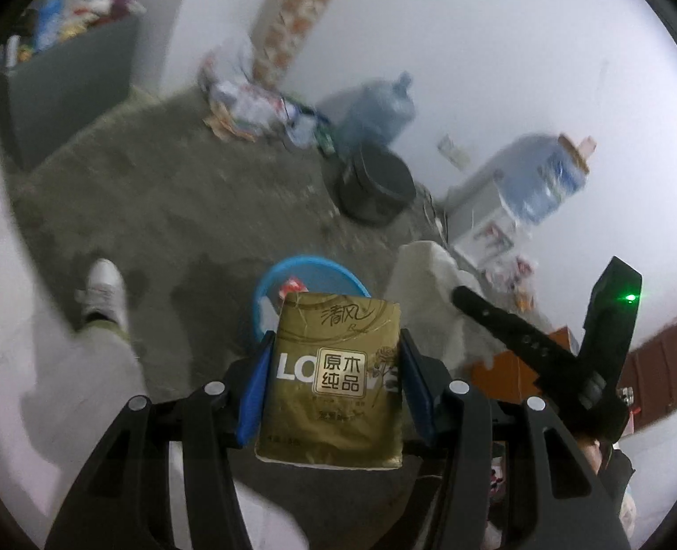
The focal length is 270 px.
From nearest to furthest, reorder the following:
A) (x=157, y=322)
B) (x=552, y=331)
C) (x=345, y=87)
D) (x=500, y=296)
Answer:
1. (x=157, y=322)
2. (x=345, y=87)
3. (x=500, y=296)
4. (x=552, y=331)

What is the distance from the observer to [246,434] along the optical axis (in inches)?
2.56

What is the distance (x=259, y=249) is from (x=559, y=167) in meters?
1.205

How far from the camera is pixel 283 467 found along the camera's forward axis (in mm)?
506

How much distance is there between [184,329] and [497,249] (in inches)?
52.78

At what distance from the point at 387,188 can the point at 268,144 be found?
0.499 meters

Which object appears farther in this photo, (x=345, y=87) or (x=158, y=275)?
(x=345, y=87)

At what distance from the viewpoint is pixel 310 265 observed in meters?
0.543

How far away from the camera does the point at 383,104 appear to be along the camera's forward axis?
0.903 meters

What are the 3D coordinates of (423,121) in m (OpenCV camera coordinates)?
(0.403, -0.722, 1.093)

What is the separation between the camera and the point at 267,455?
0.076m

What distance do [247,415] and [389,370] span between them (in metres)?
0.054

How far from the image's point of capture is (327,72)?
3.410 feet

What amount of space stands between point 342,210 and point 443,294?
0.807 meters

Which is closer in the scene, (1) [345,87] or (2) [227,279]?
(2) [227,279]

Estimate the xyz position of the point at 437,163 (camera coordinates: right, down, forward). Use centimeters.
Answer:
(50.6, -56.6, 123.6)

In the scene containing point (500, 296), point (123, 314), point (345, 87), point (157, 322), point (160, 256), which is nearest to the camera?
point (123, 314)

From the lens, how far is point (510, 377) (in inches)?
29.24

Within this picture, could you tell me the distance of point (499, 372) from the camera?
799 mm

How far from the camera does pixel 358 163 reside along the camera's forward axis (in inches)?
33.90

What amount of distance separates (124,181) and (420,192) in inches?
52.52

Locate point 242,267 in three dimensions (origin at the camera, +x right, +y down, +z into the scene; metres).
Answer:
(-0.253, -0.020, 0.686)

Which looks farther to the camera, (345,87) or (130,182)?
(345,87)
